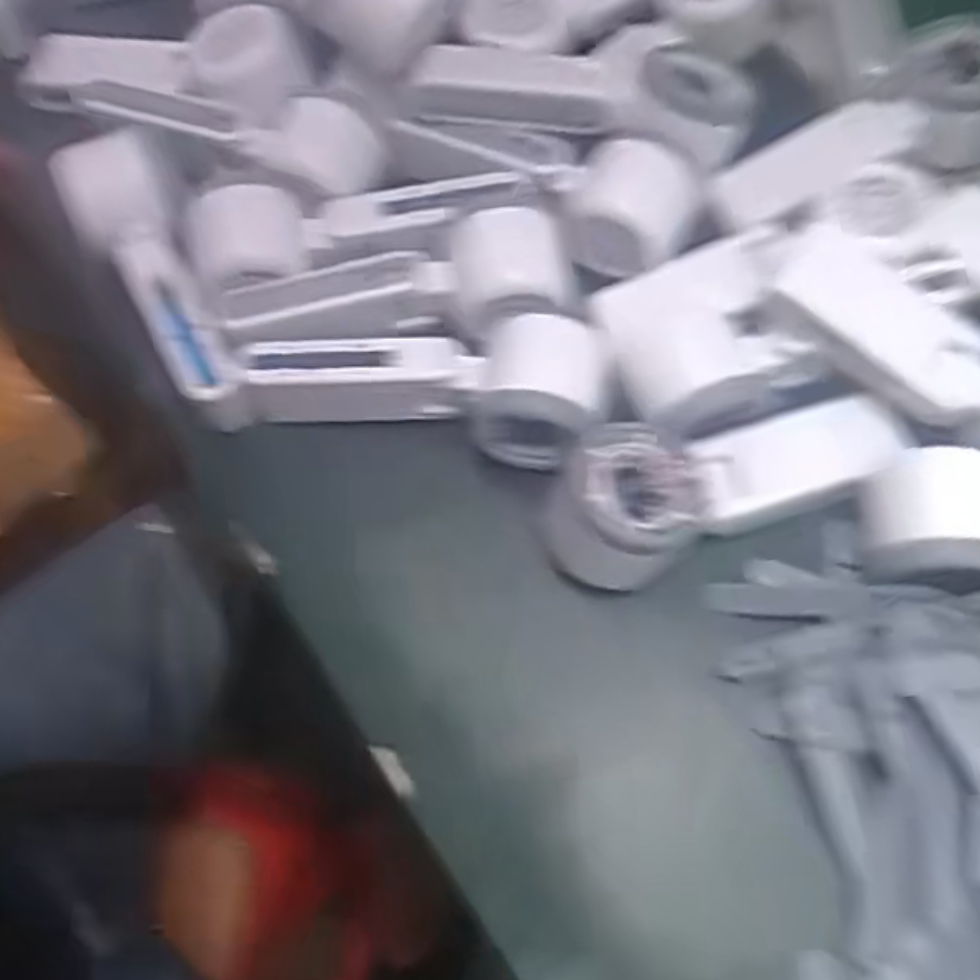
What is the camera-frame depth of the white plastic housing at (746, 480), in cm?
43.6
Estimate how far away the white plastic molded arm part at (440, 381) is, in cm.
45.8
